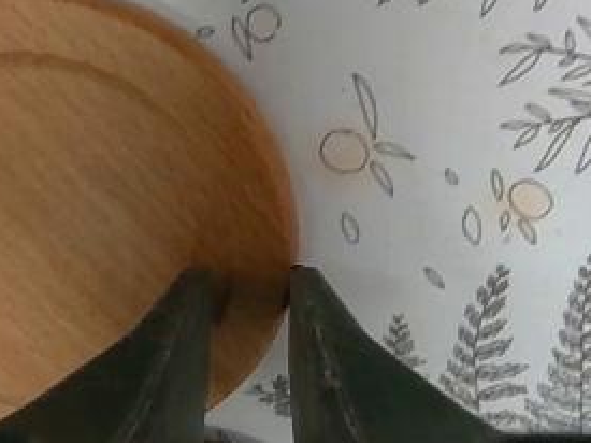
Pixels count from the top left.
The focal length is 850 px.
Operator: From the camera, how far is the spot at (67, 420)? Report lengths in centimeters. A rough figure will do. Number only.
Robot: 8
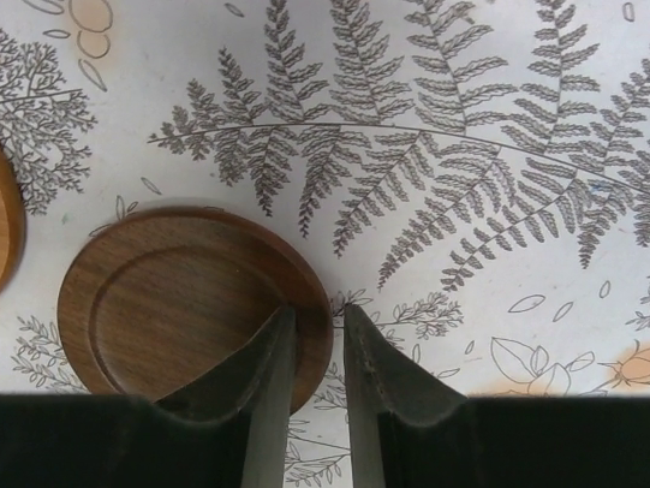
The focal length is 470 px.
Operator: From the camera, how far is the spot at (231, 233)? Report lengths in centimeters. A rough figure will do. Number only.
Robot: 14
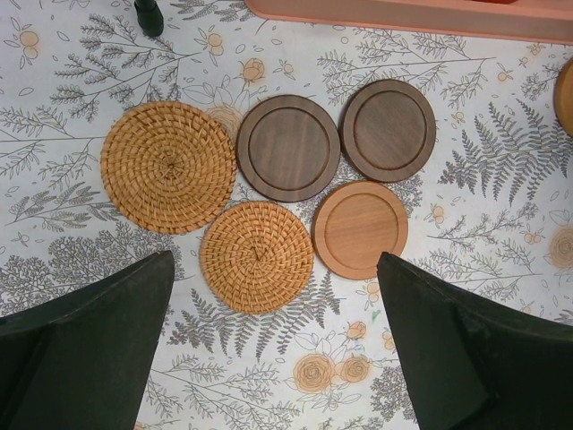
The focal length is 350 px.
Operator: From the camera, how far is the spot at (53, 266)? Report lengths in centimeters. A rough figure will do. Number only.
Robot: 28
